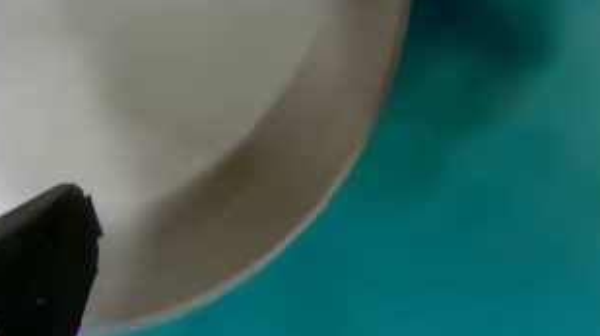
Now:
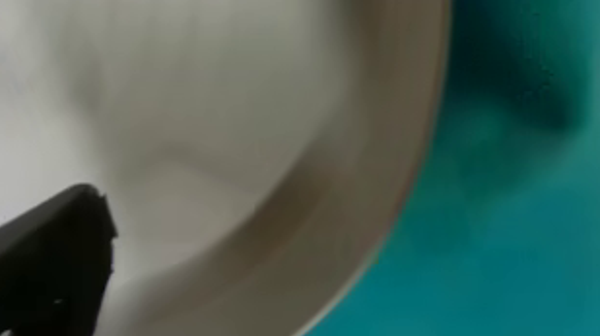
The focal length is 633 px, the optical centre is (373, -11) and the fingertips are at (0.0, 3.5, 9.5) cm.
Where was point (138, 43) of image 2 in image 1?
[139, 0]
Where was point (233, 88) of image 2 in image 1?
[223, 36]
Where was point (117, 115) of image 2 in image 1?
[119, 60]
